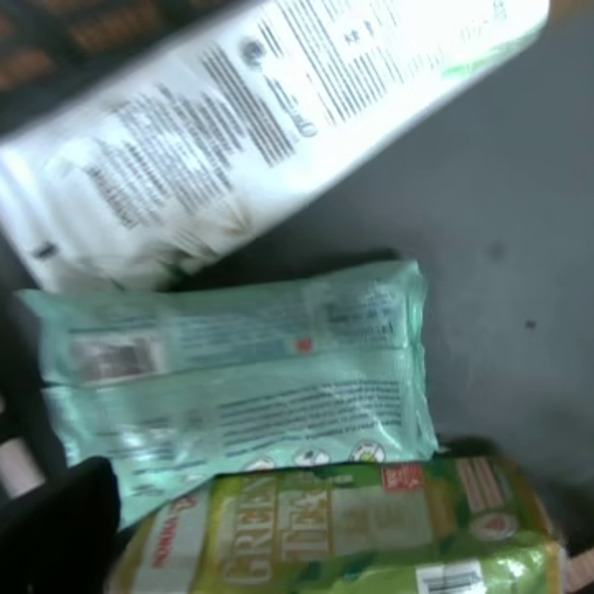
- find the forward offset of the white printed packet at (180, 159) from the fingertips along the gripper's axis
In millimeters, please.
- Roughly 98 millimeters.
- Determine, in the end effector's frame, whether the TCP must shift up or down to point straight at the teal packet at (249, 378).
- Down.
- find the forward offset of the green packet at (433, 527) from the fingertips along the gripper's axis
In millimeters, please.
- Roughly 50 millimeters.
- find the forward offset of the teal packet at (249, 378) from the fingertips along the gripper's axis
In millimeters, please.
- Roughly 77 millimeters.
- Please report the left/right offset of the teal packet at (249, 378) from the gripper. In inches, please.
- Left by 1.4 inches.
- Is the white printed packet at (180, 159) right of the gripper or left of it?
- Left.
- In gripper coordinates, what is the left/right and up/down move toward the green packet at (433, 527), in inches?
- Right by 0.9 inches; down by 2.7 inches.
